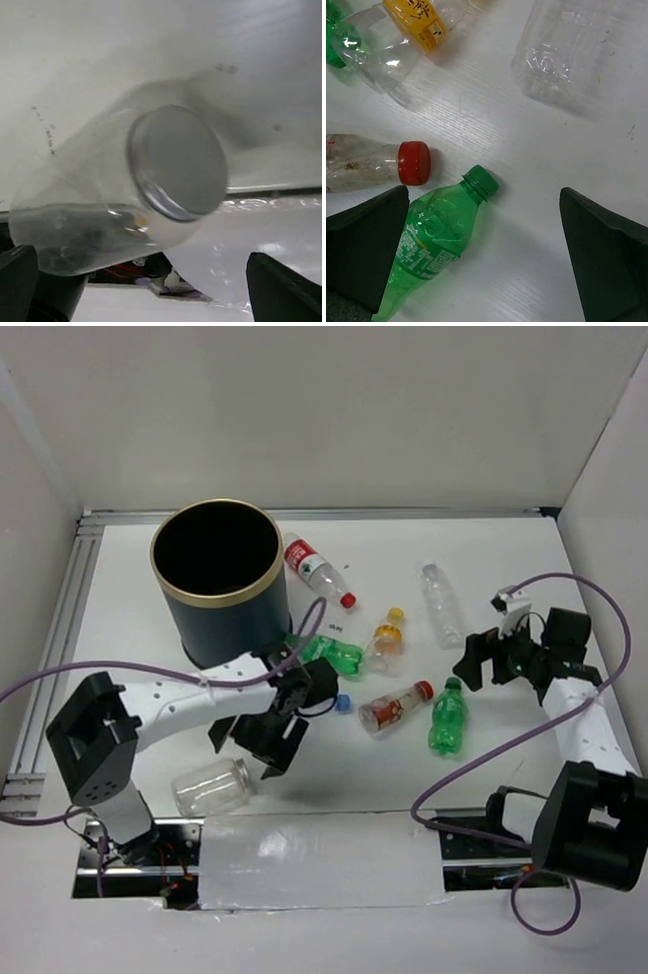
**Question:** Would a 2 cm advance of the TCP along its approach vector fall short of the bottle near (126, 189)? Format: JSON
**Answer:** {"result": true}

**Question:** Sighting down the gripper, is the bottle near (126, 189) within 2 cm of that line? Format: JSON
**Answer:** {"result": true}

